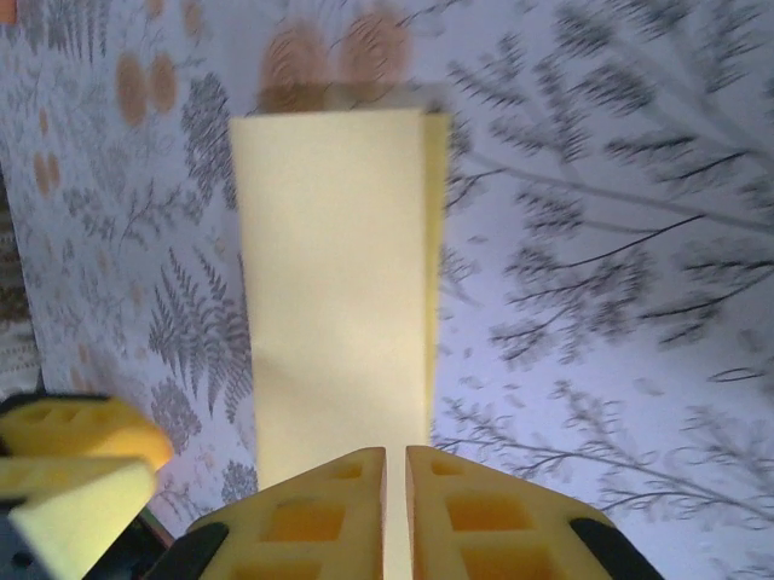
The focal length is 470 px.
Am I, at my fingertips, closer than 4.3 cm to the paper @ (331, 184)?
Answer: No.
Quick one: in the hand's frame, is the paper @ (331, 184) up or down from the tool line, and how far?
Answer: Up by 3.7 cm.
